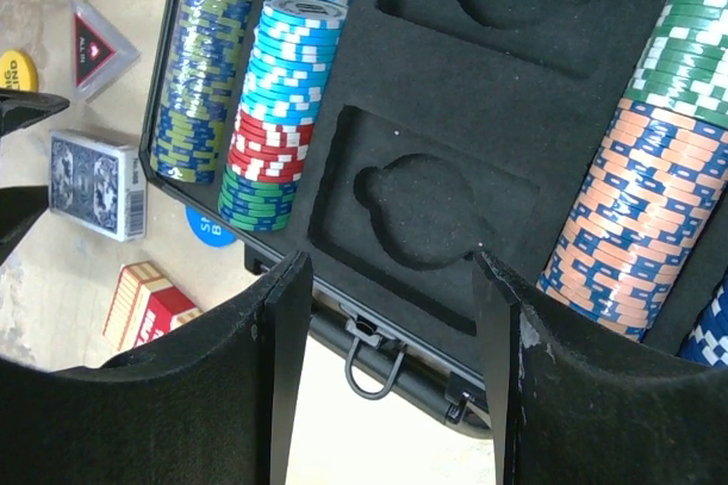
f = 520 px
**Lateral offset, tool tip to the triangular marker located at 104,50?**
20.2 centimeters left

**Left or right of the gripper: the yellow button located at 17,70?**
left

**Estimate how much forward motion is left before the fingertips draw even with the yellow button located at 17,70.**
26.4 centimeters

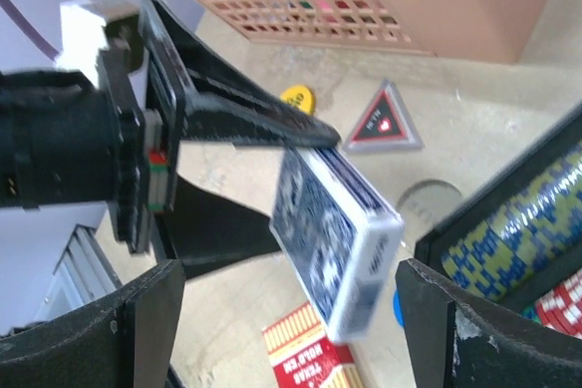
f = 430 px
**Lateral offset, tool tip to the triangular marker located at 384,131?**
7.6 centimeters right

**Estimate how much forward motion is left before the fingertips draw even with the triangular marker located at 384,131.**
20.2 centimeters

